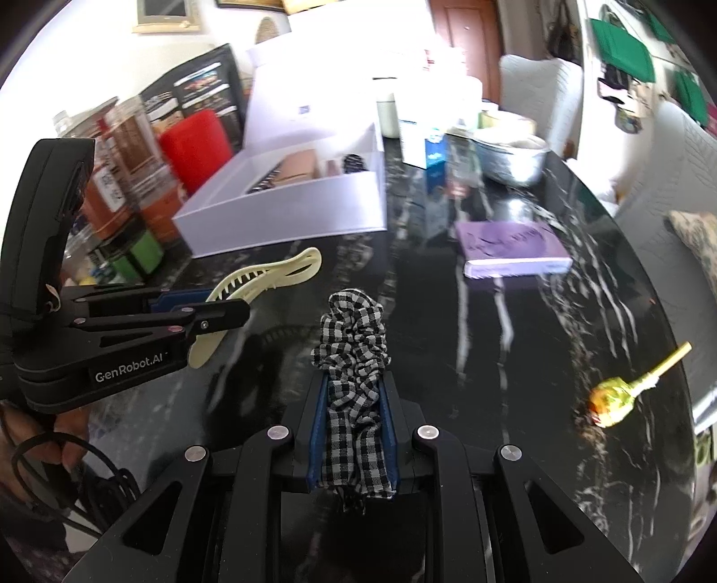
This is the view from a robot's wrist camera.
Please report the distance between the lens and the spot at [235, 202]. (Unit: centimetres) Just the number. 23.2
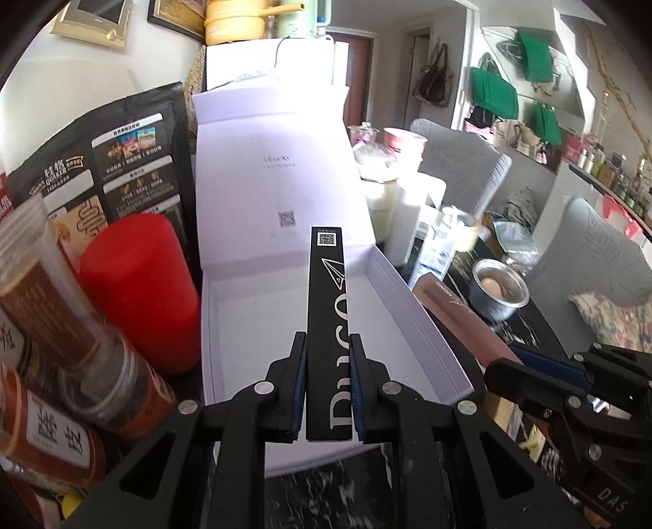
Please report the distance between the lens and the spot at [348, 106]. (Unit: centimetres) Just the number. 313.7
